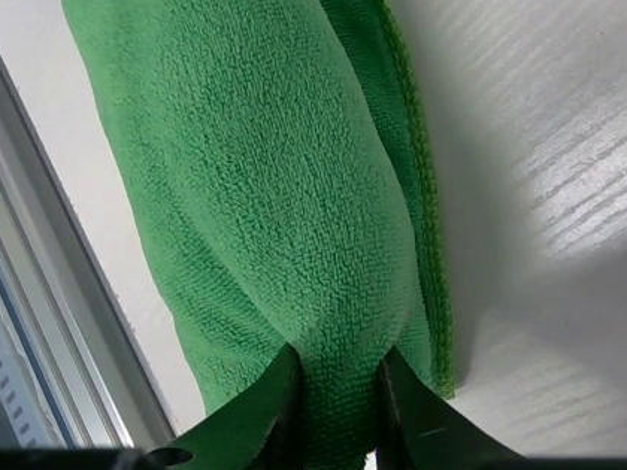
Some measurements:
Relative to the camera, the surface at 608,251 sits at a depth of 14.3 cm.
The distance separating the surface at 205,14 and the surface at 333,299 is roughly 7.0 cm.
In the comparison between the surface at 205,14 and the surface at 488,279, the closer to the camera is the surface at 205,14.
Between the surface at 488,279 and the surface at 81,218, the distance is 21.5 cm.
